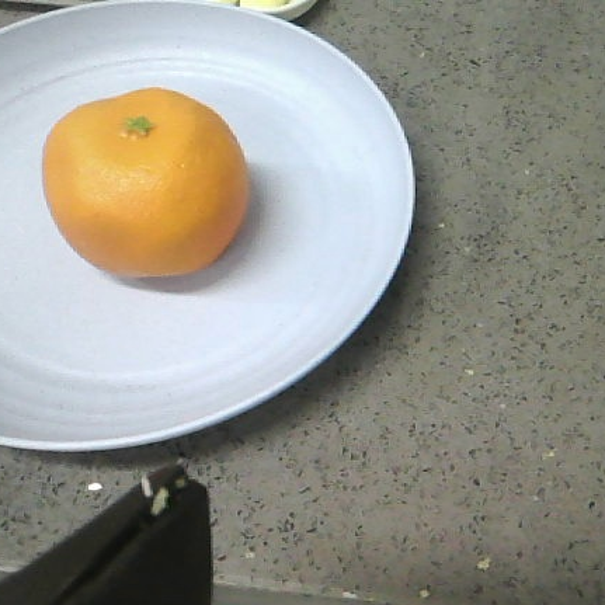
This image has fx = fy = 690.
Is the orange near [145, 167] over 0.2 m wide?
No.
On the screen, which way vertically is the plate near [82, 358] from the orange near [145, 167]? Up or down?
Down.
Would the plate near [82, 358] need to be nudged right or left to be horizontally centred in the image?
Right.
